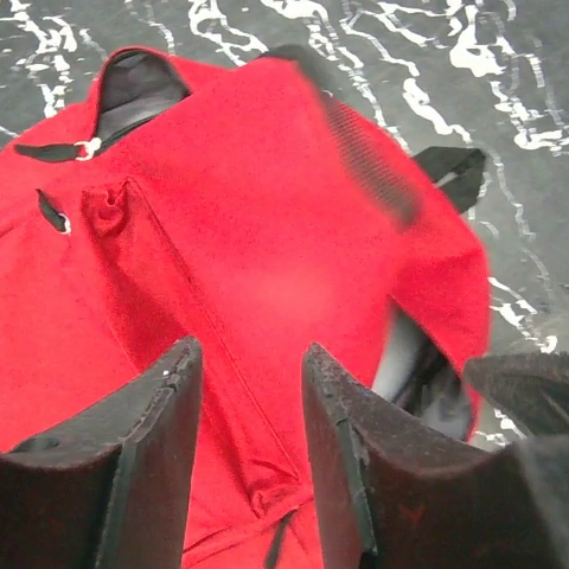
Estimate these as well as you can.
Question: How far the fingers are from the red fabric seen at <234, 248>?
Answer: The red fabric seen at <234, 248> is 18.6 centimetres away.

